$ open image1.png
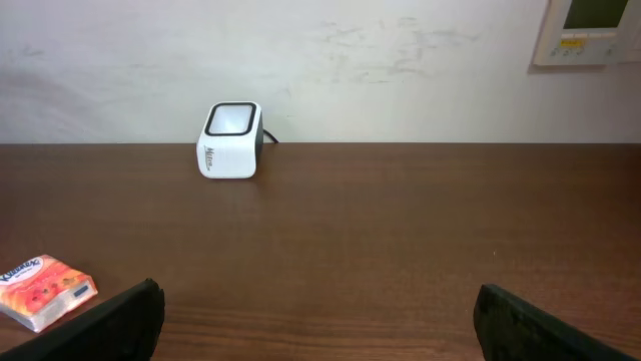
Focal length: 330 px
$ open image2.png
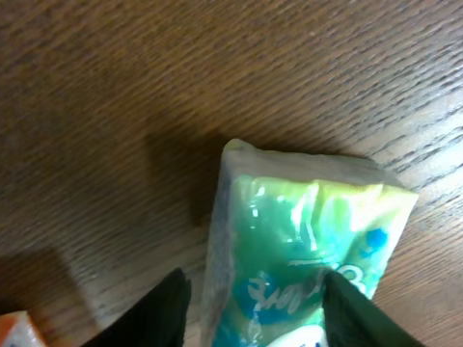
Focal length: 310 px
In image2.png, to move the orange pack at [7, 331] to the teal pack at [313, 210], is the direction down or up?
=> Up.
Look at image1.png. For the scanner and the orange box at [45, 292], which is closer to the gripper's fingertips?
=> The orange box.
